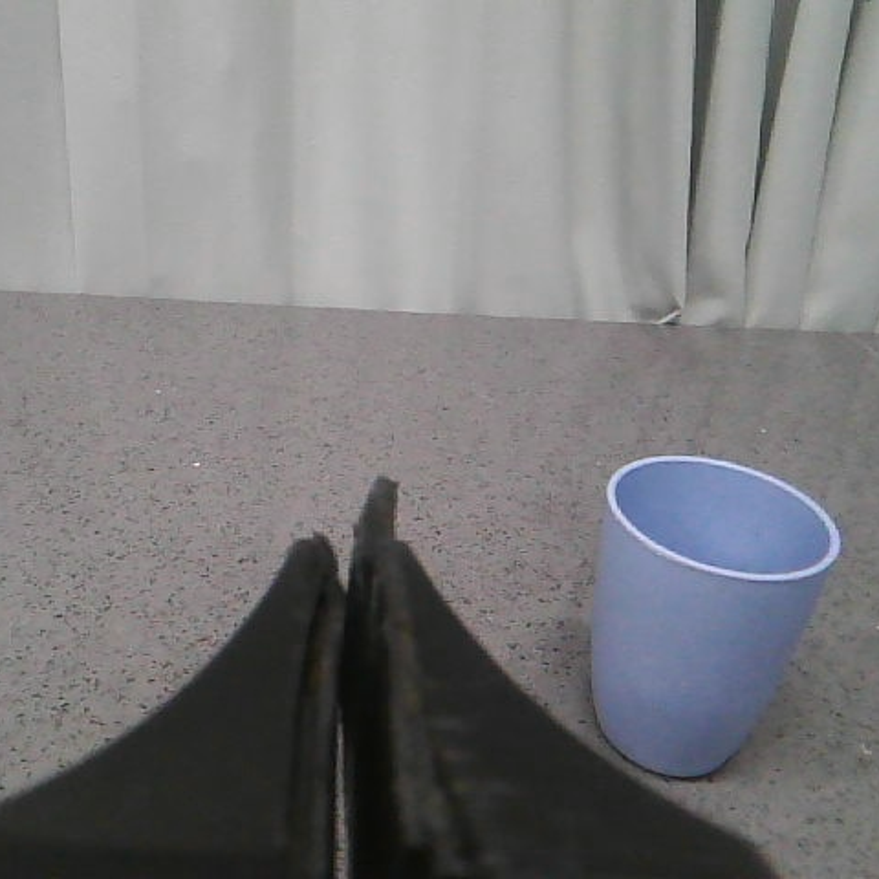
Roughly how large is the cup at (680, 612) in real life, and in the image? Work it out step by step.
Real span: about 12.1 cm
Edge pixels: (617, 749), (747, 468)
Apparent span = sqrt((747 - 617)^2 + (749 - 468)^2) = 310 px
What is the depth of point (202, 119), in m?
0.710
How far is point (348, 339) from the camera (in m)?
0.727
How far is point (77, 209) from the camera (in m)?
0.747
